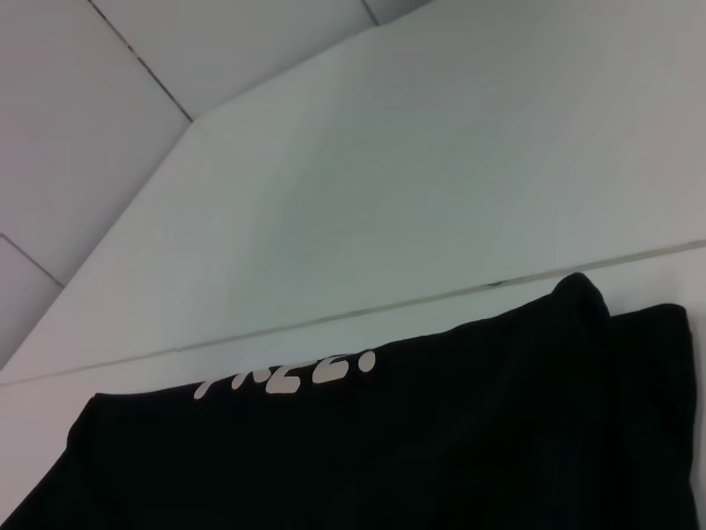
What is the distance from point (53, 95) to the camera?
99.5cm

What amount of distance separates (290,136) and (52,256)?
15.71 inches

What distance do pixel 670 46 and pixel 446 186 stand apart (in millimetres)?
197

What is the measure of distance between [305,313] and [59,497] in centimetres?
23.6

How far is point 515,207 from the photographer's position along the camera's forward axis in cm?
48.0

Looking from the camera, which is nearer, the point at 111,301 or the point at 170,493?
the point at 170,493

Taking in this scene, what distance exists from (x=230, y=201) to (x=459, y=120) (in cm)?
32.3

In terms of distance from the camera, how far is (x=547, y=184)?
477 millimetres

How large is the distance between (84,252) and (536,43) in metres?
0.711

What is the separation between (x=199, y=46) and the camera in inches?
42.44

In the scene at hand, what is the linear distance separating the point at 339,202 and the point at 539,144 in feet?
0.680

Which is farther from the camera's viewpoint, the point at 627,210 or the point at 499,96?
the point at 499,96

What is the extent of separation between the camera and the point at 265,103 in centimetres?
102.6

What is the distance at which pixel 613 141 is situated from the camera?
1.538 ft

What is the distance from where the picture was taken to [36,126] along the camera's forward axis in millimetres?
970

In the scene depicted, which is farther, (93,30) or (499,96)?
(93,30)

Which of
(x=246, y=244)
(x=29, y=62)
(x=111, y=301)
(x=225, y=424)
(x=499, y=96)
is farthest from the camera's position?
(x=29, y=62)

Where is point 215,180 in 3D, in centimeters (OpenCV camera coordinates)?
(-19.5, -11.8, 90.9)

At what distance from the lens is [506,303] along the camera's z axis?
41.6 cm

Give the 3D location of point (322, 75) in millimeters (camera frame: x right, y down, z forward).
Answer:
(-53, -275, 962)

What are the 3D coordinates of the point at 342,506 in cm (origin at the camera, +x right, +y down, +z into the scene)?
(-0.9, 12.9, 36.4)

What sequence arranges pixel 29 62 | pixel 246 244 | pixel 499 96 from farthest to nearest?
pixel 29 62 > pixel 246 244 > pixel 499 96

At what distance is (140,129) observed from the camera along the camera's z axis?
3.653 ft
